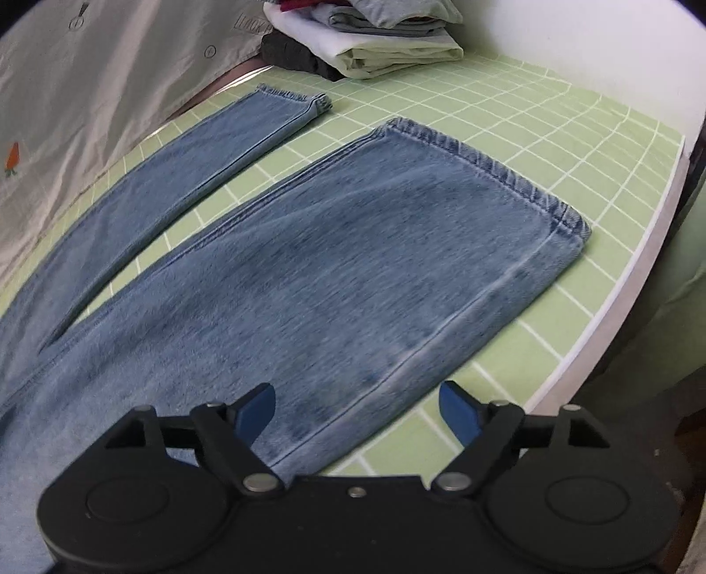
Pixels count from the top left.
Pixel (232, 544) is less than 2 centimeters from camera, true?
No.

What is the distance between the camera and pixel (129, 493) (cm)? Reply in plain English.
Roughly 4.3 centimeters.

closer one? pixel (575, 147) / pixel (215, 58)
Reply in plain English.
Looks like pixel (575, 147).

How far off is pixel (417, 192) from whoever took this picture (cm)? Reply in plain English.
23.8 centimeters or so.

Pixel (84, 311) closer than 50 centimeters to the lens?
Yes.

